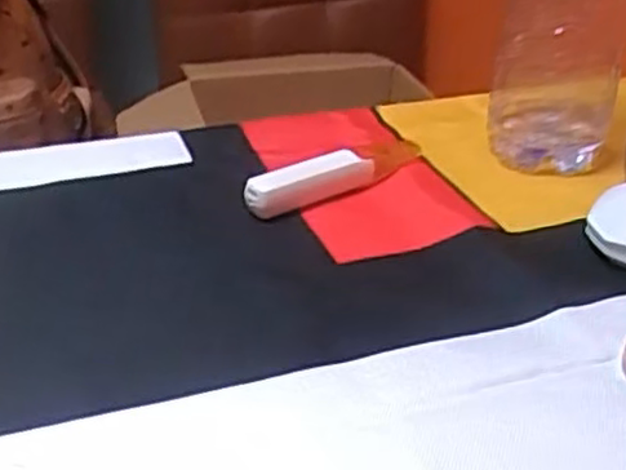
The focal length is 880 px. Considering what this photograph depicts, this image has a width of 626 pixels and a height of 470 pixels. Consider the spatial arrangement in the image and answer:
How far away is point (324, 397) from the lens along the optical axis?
32.6 centimetres

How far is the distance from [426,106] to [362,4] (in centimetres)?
82.6

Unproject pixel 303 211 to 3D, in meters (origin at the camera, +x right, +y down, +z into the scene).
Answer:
(-0.005, -0.012, 0.447)

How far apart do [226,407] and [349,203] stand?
0.164m

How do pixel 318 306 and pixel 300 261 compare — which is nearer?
pixel 318 306

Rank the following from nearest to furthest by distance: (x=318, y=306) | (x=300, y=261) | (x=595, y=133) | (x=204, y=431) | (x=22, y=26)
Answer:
(x=204, y=431), (x=318, y=306), (x=300, y=261), (x=595, y=133), (x=22, y=26)

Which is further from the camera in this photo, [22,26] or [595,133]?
[22,26]

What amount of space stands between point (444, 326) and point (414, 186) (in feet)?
0.378

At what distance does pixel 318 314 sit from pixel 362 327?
0.020m

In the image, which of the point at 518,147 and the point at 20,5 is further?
the point at 20,5

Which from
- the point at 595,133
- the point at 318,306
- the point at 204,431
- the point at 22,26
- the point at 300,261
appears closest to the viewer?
the point at 204,431

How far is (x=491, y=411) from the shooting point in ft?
1.047

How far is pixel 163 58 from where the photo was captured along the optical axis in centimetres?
138.2

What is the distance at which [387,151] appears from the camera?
48.2 cm

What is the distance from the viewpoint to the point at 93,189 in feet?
1.603

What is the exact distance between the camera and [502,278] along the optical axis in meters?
0.393

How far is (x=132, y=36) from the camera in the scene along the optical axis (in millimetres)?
1371

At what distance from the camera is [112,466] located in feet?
1.003

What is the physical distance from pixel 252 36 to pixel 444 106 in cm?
81.2

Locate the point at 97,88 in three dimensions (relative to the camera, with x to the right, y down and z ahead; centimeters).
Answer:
(-35.2, -23.9, 144.3)

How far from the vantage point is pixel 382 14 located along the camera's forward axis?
4.504 ft

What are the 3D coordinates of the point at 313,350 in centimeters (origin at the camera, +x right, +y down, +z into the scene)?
(0.0, 4.5, 34.4)

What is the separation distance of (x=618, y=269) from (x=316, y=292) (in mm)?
133
